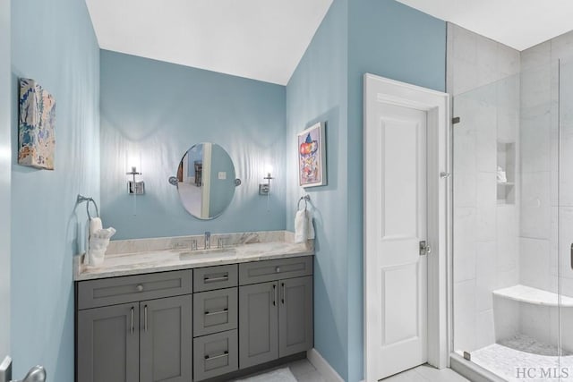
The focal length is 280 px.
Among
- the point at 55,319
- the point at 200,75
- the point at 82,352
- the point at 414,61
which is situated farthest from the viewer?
the point at 200,75

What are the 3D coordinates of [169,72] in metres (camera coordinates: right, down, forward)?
(-1.00, -1.01, 2.37)

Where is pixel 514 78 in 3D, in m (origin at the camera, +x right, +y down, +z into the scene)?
(1.75, -0.87, 2.12)

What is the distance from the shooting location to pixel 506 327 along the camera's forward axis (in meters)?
2.22

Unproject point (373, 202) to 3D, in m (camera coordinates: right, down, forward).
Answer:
(0.60, 0.08, 1.88)

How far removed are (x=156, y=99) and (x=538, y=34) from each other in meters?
3.20

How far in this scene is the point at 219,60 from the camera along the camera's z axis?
7.86 ft

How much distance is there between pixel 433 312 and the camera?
2.14m

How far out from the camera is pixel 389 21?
6.43 ft

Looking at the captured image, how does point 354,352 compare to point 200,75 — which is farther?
point 200,75

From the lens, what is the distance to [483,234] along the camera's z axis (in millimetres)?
2225

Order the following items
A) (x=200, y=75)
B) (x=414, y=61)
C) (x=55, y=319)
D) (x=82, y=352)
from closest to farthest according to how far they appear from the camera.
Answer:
(x=55, y=319)
(x=82, y=352)
(x=414, y=61)
(x=200, y=75)

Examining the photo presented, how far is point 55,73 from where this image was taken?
126 centimetres

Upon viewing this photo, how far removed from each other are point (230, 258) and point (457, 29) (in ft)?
8.32

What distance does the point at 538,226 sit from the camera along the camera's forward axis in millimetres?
1986

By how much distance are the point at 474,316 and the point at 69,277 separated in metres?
2.85

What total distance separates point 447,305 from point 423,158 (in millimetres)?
1156

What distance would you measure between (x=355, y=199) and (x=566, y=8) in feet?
6.74

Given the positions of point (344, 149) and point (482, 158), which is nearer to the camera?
point (344, 149)

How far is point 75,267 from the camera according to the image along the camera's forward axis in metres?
1.60

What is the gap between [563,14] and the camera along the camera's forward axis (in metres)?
2.03

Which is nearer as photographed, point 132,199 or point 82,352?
point 82,352

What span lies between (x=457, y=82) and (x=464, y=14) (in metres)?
0.48
